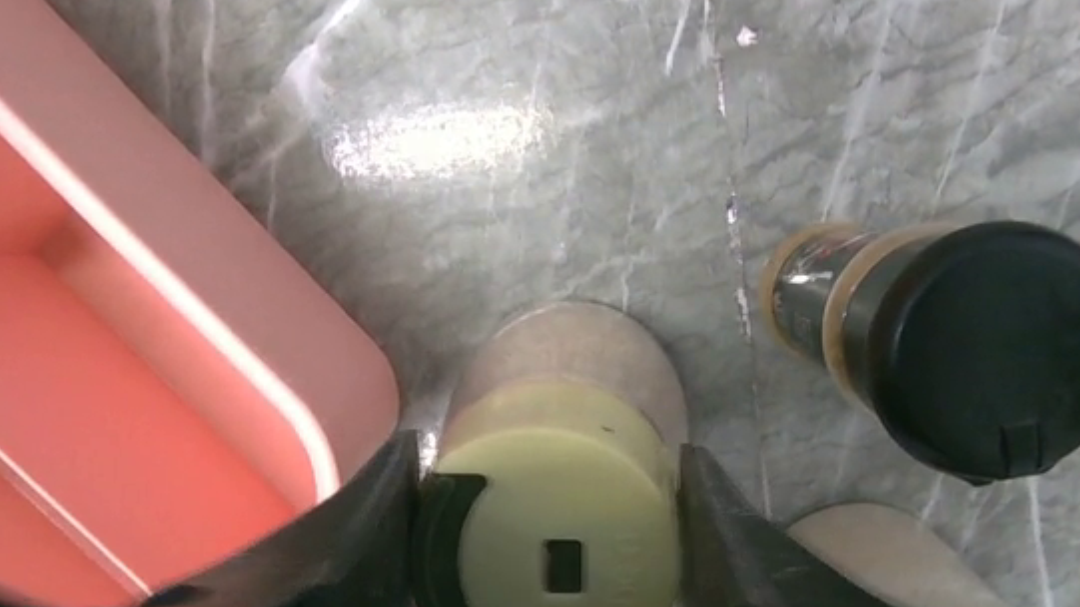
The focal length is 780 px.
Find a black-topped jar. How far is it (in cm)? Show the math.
Pixel: (983, 336)
Edge pixels: (947, 227), (950, 472)
Apparent size = √((950 - 947)² + (472 - 227)²) = 245 px
Actual size ≈ 3.8 cm
Distance = focal length × actual size / apparent size = 780 × 3.8 / 245 = 12.1 cm
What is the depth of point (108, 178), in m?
0.15
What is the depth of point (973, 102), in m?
0.21
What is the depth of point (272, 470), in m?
0.23
